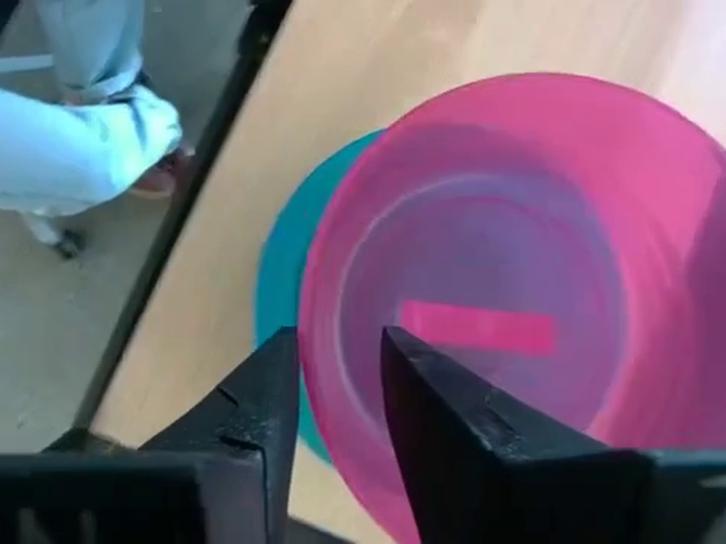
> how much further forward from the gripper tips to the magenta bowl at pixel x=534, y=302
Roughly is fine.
0.03 meters
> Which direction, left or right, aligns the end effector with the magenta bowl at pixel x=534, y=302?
right
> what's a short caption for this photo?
gripper reaching over dishes on a table
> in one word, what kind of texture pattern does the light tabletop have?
woodgrain
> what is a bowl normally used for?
it's used for holding or serving food.
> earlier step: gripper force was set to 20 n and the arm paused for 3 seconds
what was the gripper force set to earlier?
20 n
